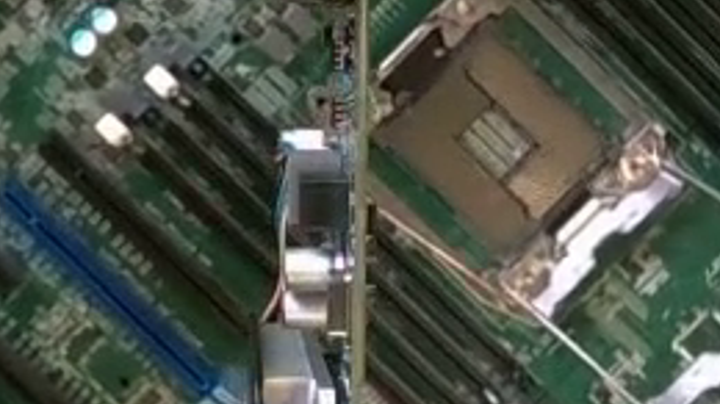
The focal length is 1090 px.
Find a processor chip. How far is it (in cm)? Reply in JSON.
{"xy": [483, 128], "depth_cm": 33.4}
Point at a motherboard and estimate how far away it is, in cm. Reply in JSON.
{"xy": [643, 219], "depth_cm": 32.1}
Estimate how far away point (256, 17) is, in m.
0.336
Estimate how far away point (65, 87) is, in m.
0.341
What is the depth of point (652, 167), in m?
0.325
